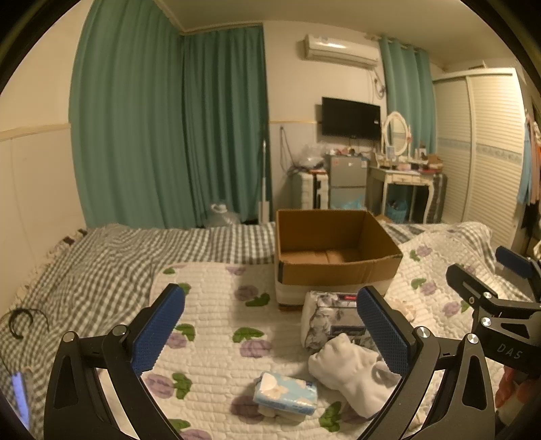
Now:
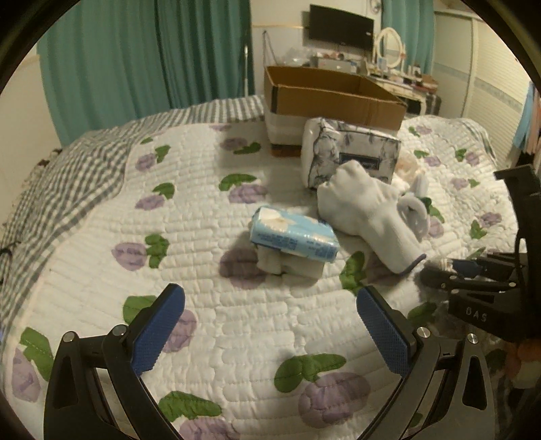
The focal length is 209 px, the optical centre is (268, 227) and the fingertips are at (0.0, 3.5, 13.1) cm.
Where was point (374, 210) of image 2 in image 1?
[351, 377]
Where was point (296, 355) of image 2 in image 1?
out of view
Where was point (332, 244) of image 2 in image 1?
[311, 406]
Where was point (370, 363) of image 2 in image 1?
out of view
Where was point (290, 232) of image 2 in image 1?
[281, 399]
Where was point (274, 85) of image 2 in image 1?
[280, 260]
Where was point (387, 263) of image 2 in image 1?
[357, 411]
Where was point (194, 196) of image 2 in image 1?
[211, 344]
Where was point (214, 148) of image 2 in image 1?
[229, 297]
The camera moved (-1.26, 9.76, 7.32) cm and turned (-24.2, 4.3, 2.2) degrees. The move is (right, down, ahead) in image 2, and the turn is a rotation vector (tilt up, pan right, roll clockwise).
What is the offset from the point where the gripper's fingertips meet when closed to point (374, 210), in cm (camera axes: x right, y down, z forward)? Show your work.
Same point in image 1: (351, 377)
Lens distortion: too large to triangulate
Depth: about 17.7 cm
Right of the camera: about 9.9 cm
Down from the camera: about -1.7 cm
Offset = (right, down, depth) - fingertips = (9.9, -1.7, 17.7) - (0.0, 3.5, 13.1) = (9.9, -5.2, 4.6) cm
Between the fingers? no
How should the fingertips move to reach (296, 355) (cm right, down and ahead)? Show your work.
Same point in image 1: out of view, so can't triangulate
Depth: about 13.3 cm
Right of the camera: about 2.0 cm
Down from the camera: about 9.4 cm
Offset = (right, down, depth) - fingertips = (2.0, 9.4, 13.3) - (0.0, 3.5, 13.1) = (2.0, 5.9, 0.2) cm
Between the fingers? no
